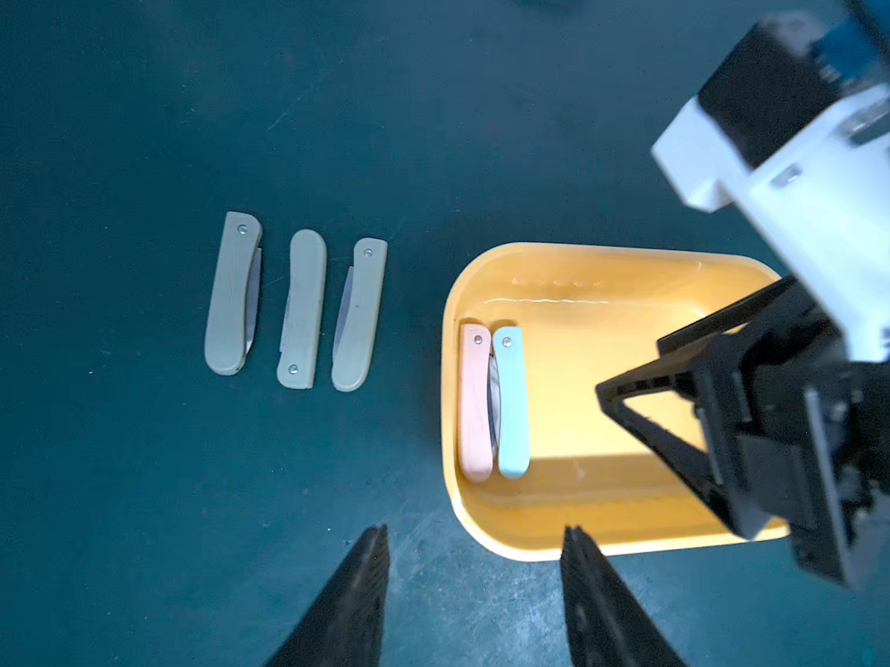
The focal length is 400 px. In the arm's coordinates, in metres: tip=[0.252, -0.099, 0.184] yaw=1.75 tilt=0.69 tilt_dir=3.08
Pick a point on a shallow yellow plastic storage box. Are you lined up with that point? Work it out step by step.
Shallow yellow plastic storage box: at (595, 301)
Spot straight below the gripper: (428, 468)
Error right in the image ≈ 0.122 m
Error up in the image ≈ 0.110 m
Image right, in the arm's axes = (cos(yaw), sin(yaw)) = (cos(1.75), sin(1.75)) = (-0.178, 0.984)
Image up, in the arm's axes = (-sin(yaw), cos(yaw)) = (-0.984, -0.178)
Move = error right * image right + error up * image up = 0.122 * (-0.178, 0.984) + 0.110 * (-0.984, -0.178) = (-0.130, 0.100) m
Target = tip + move = (0.252, -0.099) + (-0.130, 0.100) = (0.122, 0.001) m
Distance to move = sqrt((-0.130)^2 + 0.100^2) = 0.164 m
Lined up (within 0.02 m)? 0.164 >= 0.02, so no
